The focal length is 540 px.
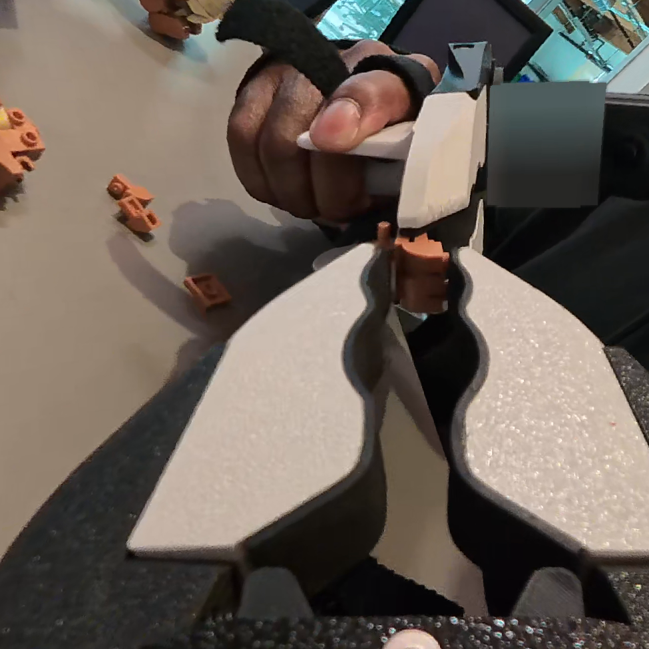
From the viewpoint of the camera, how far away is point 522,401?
7.9cm

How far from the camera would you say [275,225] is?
1.088 feet

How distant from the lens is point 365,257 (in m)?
0.12

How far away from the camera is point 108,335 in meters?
0.20

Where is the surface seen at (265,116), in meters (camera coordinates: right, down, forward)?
(-0.023, -0.087, 0.228)

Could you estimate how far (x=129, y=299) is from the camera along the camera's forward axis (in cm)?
21.6

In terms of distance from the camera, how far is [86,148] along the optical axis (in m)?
0.26

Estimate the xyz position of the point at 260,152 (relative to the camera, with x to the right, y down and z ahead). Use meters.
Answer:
(-0.024, -0.070, 0.221)

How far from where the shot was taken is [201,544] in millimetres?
67

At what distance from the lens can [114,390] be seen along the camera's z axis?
7.32 inches

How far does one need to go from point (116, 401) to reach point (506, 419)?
14.0 cm

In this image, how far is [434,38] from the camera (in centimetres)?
89.6

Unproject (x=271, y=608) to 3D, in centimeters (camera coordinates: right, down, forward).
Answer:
(-0.5, 3.0, 6.0)
